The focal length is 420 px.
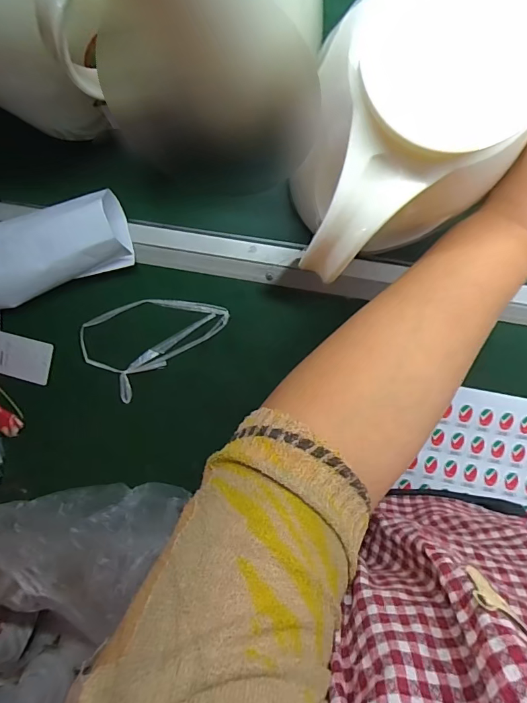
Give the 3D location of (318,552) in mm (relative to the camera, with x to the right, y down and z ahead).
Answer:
(27, 100, 211)

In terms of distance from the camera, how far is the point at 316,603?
196mm

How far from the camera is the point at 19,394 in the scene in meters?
0.509

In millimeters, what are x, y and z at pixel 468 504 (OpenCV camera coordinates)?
(188, 140, 388)

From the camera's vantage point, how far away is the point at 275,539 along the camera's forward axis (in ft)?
0.670

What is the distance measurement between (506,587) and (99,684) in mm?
221

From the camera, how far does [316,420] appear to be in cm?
23.6

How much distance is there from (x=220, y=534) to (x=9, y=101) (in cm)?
41.0

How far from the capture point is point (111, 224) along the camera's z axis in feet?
1.344

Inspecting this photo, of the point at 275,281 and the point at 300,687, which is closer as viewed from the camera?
the point at 300,687

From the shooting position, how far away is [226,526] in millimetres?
211

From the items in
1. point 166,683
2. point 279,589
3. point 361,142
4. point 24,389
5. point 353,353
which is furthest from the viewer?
point 24,389

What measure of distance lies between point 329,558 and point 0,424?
44.0 cm

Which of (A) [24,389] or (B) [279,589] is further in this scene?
(A) [24,389]

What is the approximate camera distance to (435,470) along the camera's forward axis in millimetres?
480

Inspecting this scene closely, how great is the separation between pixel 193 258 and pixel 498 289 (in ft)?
1.010

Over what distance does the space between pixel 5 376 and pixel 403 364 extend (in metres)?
0.461

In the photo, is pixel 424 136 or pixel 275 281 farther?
pixel 275 281

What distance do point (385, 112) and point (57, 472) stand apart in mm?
590

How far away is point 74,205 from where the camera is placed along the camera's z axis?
398mm

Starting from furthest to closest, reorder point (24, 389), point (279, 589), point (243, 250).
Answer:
point (24, 389) → point (243, 250) → point (279, 589)

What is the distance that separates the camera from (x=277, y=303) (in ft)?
1.588

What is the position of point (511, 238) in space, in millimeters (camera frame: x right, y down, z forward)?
(146, -66, 250)
